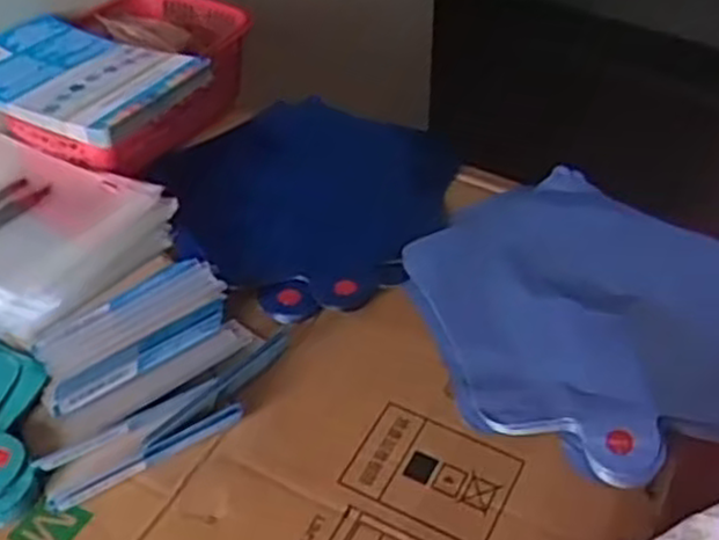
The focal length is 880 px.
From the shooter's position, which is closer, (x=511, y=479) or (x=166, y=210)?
(x=511, y=479)

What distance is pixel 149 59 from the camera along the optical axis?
28.36 inches

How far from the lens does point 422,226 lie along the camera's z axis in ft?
2.70

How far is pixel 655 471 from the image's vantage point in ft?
1.70

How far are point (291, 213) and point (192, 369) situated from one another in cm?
27.8

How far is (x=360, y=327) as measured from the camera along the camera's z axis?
0.61 metres

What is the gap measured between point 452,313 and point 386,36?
0.98 m

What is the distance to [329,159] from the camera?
81.2 centimetres

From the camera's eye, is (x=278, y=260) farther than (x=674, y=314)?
Yes

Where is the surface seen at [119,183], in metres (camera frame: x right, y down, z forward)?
(-0.186, -0.067, 0.692)

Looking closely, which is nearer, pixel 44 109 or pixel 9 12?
pixel 44 109

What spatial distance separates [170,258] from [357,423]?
201 millimetres

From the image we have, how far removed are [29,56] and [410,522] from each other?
0.49 meters

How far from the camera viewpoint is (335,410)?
55.7 centimetres

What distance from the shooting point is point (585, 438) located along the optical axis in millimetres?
535

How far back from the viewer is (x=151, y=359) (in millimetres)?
561

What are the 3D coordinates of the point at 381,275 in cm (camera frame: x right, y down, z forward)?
(1.6, 0.4, 64.8)

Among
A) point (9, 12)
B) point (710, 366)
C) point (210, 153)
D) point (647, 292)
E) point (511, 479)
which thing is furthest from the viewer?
point (9, 12)

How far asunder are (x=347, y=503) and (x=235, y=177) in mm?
395

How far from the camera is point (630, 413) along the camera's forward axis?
1.780 ft

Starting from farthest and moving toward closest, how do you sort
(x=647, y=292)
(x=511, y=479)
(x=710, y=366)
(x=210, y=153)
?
(x=210, y=153), (x=647, y=292), (x=710, y=366), (x=511, y=479)

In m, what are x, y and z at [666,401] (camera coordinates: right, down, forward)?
(0.195, 0.084, 0.553)

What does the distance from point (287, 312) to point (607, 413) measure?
22.3 centimetres
